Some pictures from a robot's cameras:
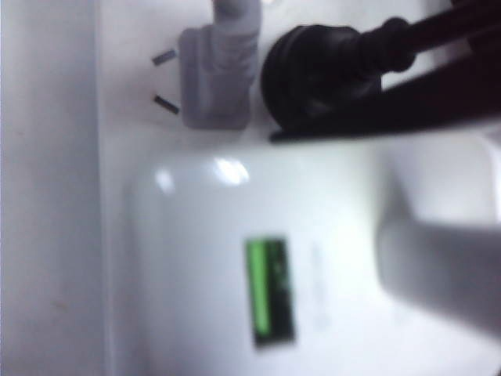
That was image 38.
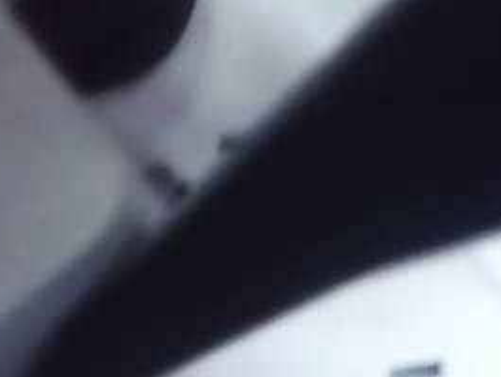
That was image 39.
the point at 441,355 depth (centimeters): 14.8
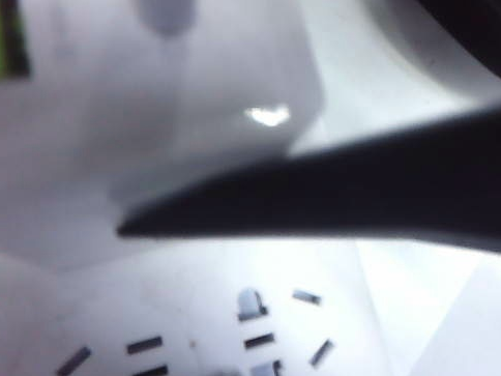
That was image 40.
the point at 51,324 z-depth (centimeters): 10.4
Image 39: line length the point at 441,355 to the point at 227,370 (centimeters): 3.8
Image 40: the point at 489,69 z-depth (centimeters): 18.3
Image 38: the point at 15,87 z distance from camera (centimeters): 10.0
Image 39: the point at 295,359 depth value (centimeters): 14.8
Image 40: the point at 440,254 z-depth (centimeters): 15.7
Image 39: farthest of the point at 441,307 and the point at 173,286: point at 441,307
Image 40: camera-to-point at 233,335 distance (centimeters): 11.1
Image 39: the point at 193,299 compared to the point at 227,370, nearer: point at 193,299
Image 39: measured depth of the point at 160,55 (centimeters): 16.6
